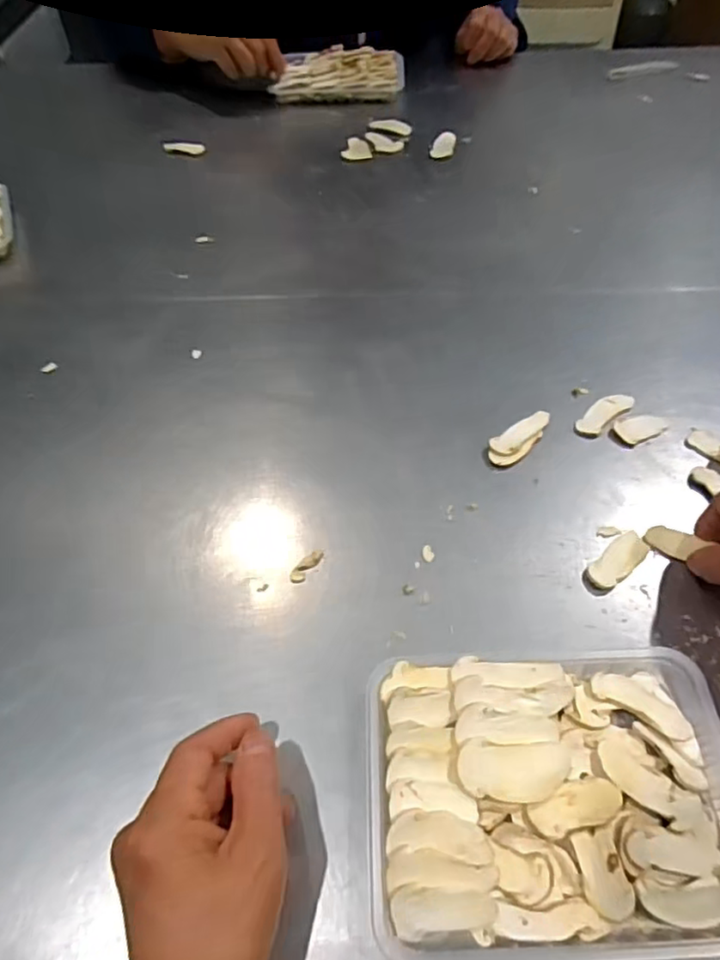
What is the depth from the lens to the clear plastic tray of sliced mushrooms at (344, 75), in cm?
82.3
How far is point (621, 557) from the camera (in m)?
0.389
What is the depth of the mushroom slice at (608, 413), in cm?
46.8
